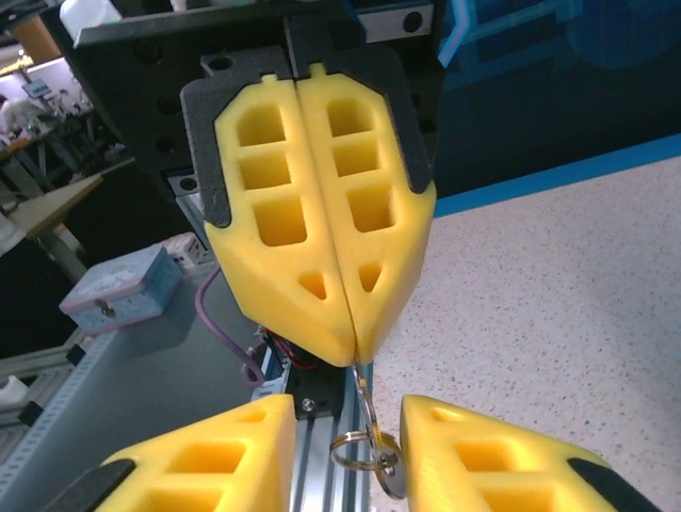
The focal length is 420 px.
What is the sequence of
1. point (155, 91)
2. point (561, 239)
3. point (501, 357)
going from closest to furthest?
point (155, 91) < point (501, 357) < point (561, 239)

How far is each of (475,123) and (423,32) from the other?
1.942 feet

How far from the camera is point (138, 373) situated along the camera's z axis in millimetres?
630

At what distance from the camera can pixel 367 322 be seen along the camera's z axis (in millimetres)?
83

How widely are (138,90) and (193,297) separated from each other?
69.3 cm

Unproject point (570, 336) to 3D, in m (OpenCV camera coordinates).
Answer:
(0.233, 0.082, 0.419)

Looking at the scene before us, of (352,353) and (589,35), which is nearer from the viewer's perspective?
(352,353)

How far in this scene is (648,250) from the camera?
0.472 meters

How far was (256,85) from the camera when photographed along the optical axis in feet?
0.319

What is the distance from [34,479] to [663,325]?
2.451ft

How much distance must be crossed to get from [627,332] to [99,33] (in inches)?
18.48

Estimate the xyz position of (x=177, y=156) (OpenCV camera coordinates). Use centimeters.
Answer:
(-5.1, -3.1, 13.2)

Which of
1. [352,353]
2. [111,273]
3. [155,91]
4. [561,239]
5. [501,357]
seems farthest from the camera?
[111,273]

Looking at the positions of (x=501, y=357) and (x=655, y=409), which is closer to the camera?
(x=655, y=409)

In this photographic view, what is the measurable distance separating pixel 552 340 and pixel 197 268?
0.664 m

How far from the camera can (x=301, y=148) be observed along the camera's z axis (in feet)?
0.302

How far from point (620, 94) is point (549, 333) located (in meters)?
0.430

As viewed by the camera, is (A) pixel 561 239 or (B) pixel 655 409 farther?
(A) pixel 561 239

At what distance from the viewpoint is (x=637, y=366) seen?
37.0 cm

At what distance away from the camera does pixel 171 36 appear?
10.2cm

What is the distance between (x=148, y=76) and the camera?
10.8 cm

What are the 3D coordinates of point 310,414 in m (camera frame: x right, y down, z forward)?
(-0.032, 0.171, 0.449)

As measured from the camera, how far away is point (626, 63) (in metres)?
0.601
